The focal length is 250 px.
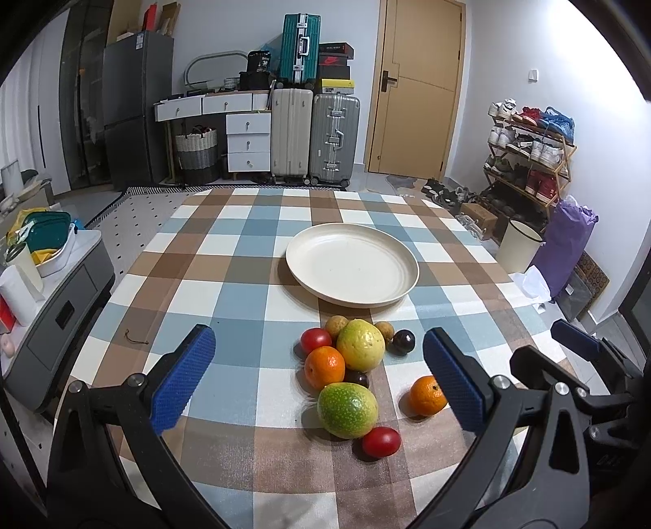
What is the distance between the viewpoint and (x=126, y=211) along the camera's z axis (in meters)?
1.44

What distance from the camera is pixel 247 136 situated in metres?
1.71

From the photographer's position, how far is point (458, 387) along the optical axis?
7.3 cm

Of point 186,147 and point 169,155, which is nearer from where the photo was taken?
point 186,147

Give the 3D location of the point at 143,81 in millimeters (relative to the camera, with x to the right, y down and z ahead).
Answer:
(-1393, -1379, 1253)

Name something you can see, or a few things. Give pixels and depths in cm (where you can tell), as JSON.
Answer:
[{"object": "grey cabinet", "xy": [53, 309]}, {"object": "small cord", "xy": [133, 341]}, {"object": "empty cream plate", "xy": [352, 265], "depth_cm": 38.5}, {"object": "green guava", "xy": [347, 410], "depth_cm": 16.1}, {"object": "yellow guava", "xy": [360, 345], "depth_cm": 21.7}, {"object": "shoe rack", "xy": [529, 163]}]

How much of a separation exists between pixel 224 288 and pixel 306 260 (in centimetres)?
13.0

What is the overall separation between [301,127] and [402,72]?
1226mm

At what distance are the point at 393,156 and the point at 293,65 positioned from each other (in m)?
1.38

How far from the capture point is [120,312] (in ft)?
0.84

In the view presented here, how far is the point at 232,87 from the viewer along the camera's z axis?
1.61 meters

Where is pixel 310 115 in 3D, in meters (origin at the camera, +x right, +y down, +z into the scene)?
(-0.058, -1.026, 1.650)

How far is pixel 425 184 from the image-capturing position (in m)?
2.34

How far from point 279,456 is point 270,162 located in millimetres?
1952

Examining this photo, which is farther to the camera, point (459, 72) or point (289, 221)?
point (459, 72)

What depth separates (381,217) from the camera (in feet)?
1.81

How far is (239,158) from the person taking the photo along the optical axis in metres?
1.82

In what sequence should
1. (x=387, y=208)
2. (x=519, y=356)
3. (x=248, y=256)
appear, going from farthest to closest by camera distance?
(x=387, y=208) > (x=248, y=256) > (x=519, y=356)
